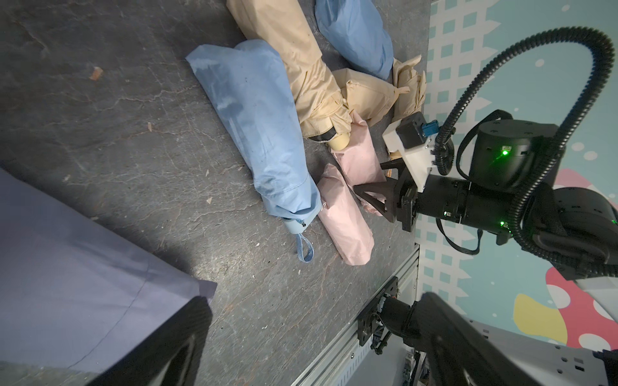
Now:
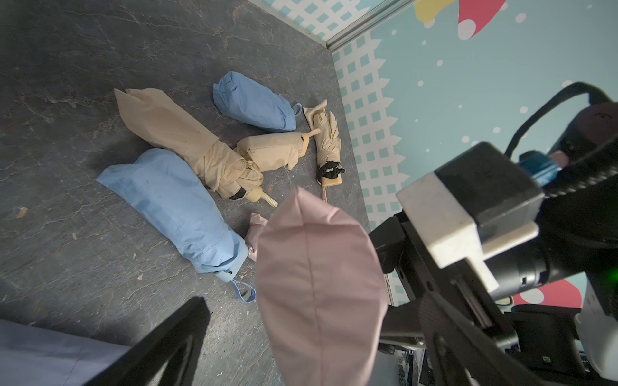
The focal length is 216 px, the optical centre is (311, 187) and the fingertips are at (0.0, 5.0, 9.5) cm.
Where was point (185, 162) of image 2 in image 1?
[286, 72]
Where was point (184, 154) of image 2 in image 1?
[286, 60]
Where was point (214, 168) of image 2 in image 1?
[312, 91]
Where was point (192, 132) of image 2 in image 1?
[303, 33]
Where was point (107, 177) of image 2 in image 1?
[199, 58]
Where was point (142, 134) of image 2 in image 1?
[242, 17]
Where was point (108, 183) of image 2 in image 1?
[198, 69]
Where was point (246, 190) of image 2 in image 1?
[336, 132]
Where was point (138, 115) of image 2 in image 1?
out of view
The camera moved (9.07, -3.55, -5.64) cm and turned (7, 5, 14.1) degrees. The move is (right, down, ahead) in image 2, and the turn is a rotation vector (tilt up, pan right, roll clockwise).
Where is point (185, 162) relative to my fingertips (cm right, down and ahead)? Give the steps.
Same point in image 1: (286, 72)
Lens distortion: small
With the camera's turn undone = (286, 72) rotated by (-7, -5, -14.1) degrees = (245, 113)
Disparity in x = 245 − 185 = 60 px
Pixels from centre = 245 − 311 = -66 px
Depth = (focal length × move right − pixels from centre × move ahead) ÷ disparity = (216 × 9.07 − (-66) × (-5.64)) ÷ 60 = (1959.12 − 372.24) ÷ 60 = 1586.88 ÷ 60 = 26.4 cm
Right of the camera ≈ -15.4 cm
Down from the camera ≈ -2.9 cm
Offset = (right, down, depth) − fingertips = (-15.4, -2.9, 26.4) − (0.0, 5.0, 9.5) = (-15.4, -7.9, 16.9) cm
Would closing now pinch that exact spot? no
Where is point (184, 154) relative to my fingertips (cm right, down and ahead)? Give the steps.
Same point in image 1: (286, 60)
Lens distortion: small
With the camera's turn undone = (286, 60) rotated by (-7, -5, -14.1) degrees = (243, 103)
Disparity in x = 243 − 184 = 59 px
Pixels from centre = 243 − 311 = -68 px
Depth = (focal length × move right − pixels from centre × move ahead) ÷ disparity = (216 × 9.07 − (-68) × (-5.64)) ÷ 59 = (1959.12 − 383.52) ÷ 59 = 1575.6 ÷ 59 = 26.7 cm
Right of the camera ≈ -15.7 cm
Down from the camera ≈ -3.9 cm
Offset = (right, down, depth) − fingertips = (-15.7, -3.9, 26.7) − (0.0, 5.0, 9.5) = (-15.7, -8.9, 17.2) cm
Would closing now pinch that exact spot? no
